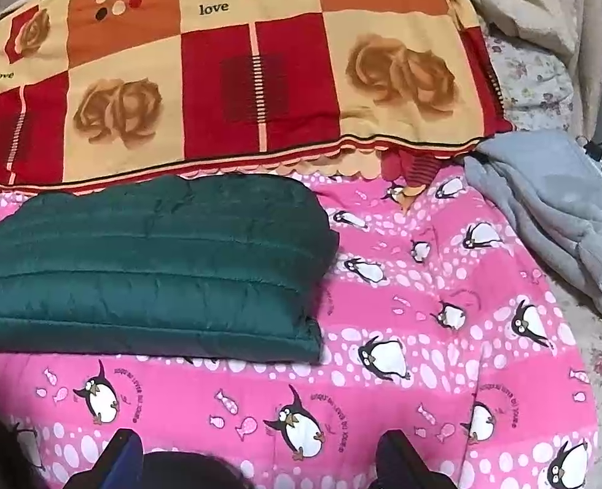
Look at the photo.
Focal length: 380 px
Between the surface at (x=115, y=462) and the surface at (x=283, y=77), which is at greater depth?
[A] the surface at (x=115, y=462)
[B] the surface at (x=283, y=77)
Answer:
[B]
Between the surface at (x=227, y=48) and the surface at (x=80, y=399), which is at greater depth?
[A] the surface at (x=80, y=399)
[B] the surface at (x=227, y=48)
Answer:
[B]
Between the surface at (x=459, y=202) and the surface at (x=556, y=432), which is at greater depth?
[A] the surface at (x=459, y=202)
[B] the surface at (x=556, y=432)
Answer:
[A]
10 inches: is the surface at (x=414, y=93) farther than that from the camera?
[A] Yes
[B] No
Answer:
[A]
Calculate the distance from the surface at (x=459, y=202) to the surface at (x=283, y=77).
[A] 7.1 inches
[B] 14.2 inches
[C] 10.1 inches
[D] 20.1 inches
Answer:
[B]
